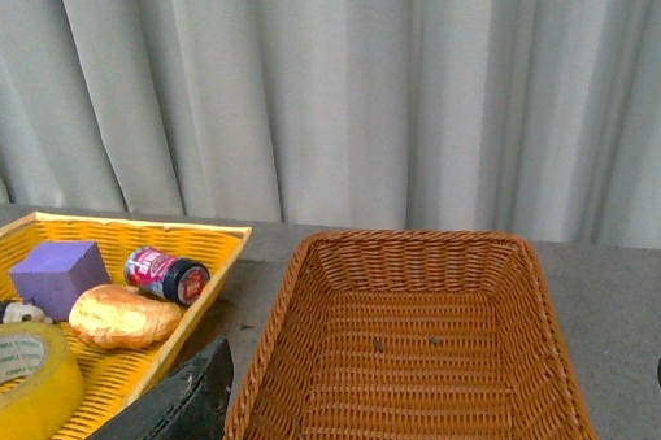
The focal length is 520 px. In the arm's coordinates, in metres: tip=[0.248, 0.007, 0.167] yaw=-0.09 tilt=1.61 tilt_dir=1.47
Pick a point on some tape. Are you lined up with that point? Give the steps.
Tape: pixel (21, 417)
Going straight down, the gripper lands: below the image
Offset right in the image ≈ -0.283 m
Offset up in the image ≈ 0.189 m
Image right, in the arm's axes = (cos(yaw), sin(yaw)) = (cos(-0.09), sin(-0.09)) = (0.996, -0.090)
Image up, in the arm's axes = (-sin(yaw), cos(yaw)) = (0.090, 0.996)
Move = offset right · image right + offset up · image up = -0.283 · (0.996, -0.090) + 0.189 · (0.090, 0.996) = (-0.265, 0.214) m
Goal = tip + move = (0.248, 0.007) + (-0.265, 0.214) = (-0.017, 0.221) m
Distance to move = √((-0.265)² + 0.214²) = 0.341 m
Lined up (within 0.02 m)? 0.341 ≥ 0.02, so no
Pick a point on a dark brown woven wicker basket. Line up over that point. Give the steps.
Dark brown woven wicker basket: pixel (411, 406)
Going straight down, the gripper lands: below the image
Offset right in the image ≈ 0.000 m
Offset up in the image ≈ 0.222 m
Image right, in the arm's axes = (cos(yaw), sin(yaw)) = (cos(-0.09), sin(-0.09)) = (0.996, -0.090)
Image up, in the arm's axes = (-sin(yaw), cos(yaw)) = (0.090, 0.996)
Move = offset right · image right + offset up · image up = 0.000 · (0.996, -0.090) + 0.222 · (0.090, 0.996) = (0.020, 0.221) m
Goal = tip + move = (0.248, 0.007) + (0.020, 0.221) = (0.268, 0.228) m
Distance to move = √(0.020² + 0.221²) = 0.222 m
Lined up before moving (within 0.02 m)? 0.222 ≥ 0.02, so no
